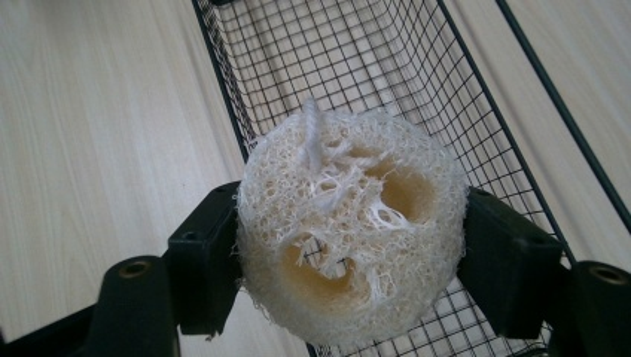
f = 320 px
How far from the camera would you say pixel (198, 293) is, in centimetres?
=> 6.9 centimetres
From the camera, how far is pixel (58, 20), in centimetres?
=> 30.6 centimetres
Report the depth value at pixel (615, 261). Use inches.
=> 9.4 inches
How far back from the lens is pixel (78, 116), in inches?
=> 11.2 inches
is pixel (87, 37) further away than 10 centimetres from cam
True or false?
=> true
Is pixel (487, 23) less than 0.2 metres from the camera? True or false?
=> false
